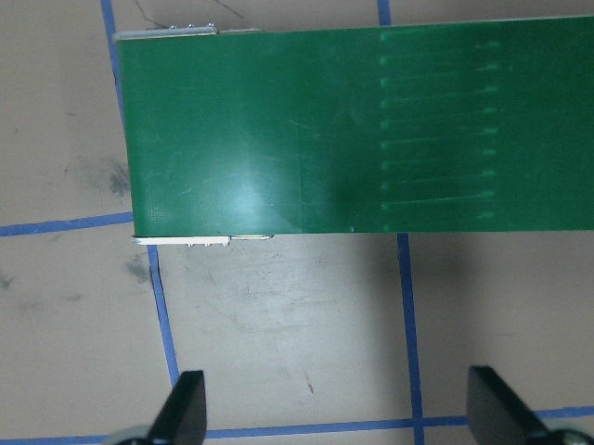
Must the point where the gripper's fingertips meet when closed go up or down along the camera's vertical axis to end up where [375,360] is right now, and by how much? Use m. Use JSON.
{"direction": "down", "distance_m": 0.078}

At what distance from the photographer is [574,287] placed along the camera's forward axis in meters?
0.396

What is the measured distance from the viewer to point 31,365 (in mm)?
455

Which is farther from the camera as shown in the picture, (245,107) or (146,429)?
(146,429)

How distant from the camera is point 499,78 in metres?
0.314

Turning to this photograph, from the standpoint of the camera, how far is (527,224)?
32.5cm

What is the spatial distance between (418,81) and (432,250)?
0.522 ft

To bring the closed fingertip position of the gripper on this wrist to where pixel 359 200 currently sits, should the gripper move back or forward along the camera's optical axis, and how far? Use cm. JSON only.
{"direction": "forward", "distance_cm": 16.9}

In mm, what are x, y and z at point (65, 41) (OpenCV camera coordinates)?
(-218, -167, 396)

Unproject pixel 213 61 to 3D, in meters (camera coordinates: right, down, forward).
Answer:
(-0.066, -0.120, 0.321)

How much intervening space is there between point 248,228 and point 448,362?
24.1 centimetres

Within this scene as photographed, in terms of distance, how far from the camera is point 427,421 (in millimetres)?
428

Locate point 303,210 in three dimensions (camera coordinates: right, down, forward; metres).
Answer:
(0.002, -0.008, 0.333)

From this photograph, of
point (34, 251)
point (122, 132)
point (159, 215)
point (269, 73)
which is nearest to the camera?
point (269, 73)

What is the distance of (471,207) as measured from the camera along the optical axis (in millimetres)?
326

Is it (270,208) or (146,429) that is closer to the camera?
(270,208)

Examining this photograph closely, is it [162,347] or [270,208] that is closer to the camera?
[270,208]

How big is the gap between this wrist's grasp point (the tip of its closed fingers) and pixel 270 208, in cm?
19.0

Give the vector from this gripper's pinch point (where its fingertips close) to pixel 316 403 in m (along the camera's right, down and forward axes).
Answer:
(0.003, 0.126, 0.275)

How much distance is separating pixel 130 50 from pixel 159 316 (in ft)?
0.825

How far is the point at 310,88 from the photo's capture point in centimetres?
32.1

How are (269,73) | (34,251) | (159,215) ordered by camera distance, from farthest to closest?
(34,251) → (159,215) → (269,73)

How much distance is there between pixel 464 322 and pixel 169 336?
292mm

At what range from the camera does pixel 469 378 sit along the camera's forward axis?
0.144 m

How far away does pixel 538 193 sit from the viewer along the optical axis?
322mm

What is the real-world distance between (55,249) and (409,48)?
380mm

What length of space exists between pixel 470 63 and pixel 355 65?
8.4 centimetres
